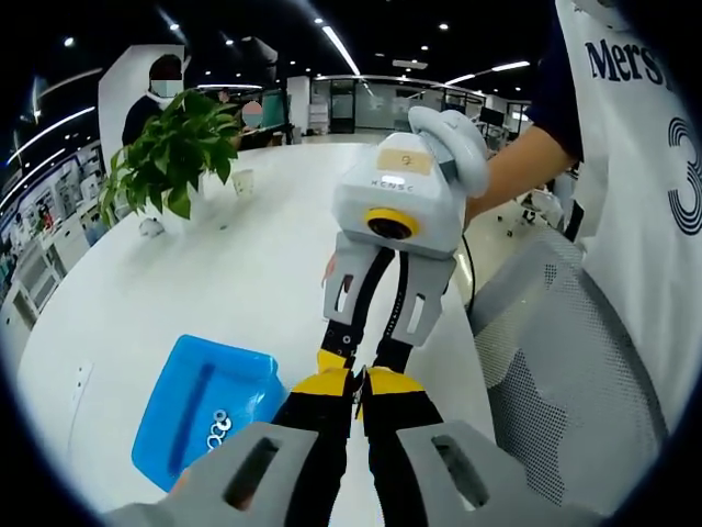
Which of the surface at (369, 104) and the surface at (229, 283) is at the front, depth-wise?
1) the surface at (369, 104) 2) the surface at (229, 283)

2)

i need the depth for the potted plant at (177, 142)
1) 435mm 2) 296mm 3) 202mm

2)

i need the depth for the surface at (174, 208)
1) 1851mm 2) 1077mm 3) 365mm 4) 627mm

3)

